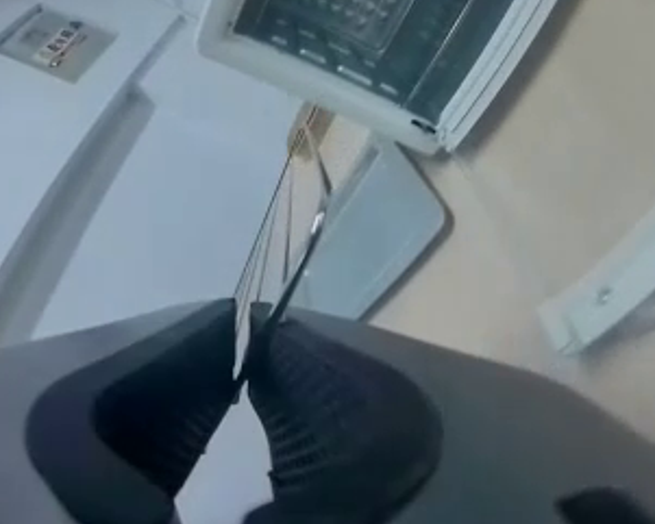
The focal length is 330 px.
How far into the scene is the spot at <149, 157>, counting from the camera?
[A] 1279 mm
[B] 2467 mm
[A] 1279 mm
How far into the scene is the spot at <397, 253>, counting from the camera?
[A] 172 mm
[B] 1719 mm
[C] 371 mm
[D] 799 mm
[C] 371 mm
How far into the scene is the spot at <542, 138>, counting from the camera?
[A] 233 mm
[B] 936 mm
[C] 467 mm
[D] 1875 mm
[A] 233 mm
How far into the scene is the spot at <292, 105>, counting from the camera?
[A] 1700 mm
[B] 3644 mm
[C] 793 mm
[A] 1700 mm
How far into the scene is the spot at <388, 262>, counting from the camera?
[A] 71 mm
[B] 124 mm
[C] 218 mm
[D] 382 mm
[D] 382 mm
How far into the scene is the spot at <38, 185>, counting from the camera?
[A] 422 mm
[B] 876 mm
[B] 876 mm
